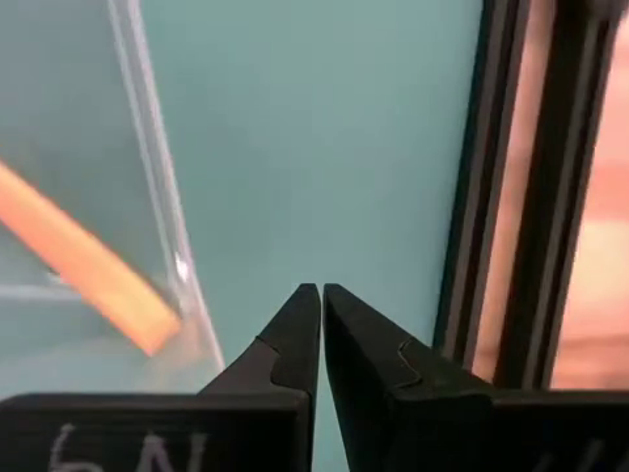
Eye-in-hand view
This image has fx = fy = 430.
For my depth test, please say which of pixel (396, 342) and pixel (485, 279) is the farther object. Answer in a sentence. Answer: It would be pixel (485, 279).
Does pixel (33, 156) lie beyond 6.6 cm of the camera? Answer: yes
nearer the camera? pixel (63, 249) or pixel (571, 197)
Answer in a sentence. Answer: That would be pixel (63, 249).
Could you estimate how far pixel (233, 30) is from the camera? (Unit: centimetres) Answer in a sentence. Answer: Pixel (233, 30) sits about 17.7 cm away.
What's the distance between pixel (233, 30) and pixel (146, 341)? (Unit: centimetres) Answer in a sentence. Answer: It comes to 13.9 cm.
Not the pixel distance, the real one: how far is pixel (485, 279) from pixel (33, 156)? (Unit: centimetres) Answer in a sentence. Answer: My estimate is 22.3 cm.
